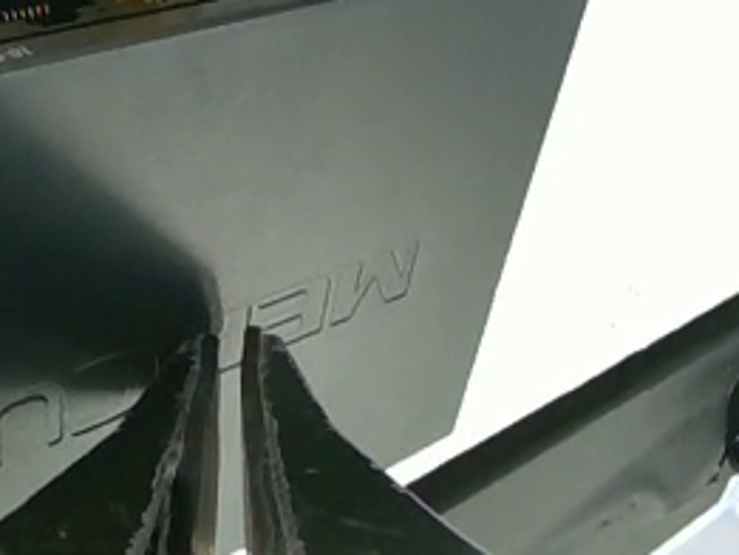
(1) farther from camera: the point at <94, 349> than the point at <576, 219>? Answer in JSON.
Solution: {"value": false}
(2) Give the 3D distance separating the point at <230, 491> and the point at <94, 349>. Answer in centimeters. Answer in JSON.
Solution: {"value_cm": 4.5}
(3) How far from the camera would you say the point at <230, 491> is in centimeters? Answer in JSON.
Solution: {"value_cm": 17.1}
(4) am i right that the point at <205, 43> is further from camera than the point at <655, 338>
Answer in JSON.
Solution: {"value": false}
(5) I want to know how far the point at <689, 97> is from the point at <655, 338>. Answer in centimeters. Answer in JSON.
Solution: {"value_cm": 9.5}
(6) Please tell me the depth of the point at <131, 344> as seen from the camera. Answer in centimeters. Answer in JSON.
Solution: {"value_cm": 13.9}
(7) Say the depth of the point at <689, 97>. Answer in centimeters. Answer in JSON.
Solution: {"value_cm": 27.1}
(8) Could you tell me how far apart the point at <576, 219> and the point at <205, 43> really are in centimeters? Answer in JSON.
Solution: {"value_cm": 15.9}
